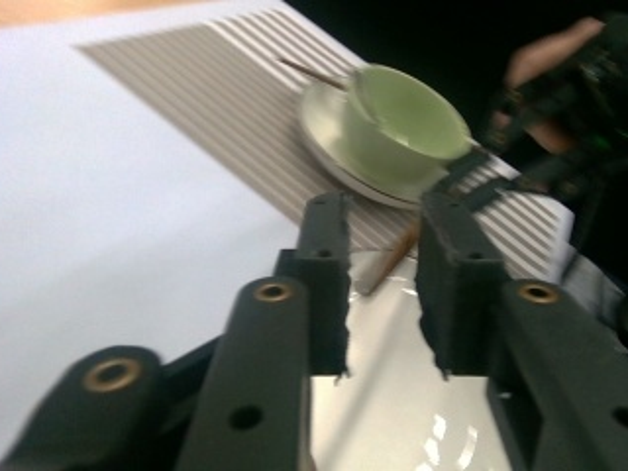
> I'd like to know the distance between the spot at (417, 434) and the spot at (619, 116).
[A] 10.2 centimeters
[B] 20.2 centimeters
[B]
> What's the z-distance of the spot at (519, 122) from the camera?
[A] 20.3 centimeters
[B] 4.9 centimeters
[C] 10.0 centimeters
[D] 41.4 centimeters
[A]
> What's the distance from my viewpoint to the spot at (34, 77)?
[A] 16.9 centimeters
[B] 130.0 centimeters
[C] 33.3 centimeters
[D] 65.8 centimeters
[C]
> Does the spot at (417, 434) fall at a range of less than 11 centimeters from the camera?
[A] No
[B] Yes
[A]
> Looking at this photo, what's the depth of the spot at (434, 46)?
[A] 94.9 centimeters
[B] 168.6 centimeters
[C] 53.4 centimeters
[A]
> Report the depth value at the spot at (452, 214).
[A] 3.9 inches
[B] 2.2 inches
[A]
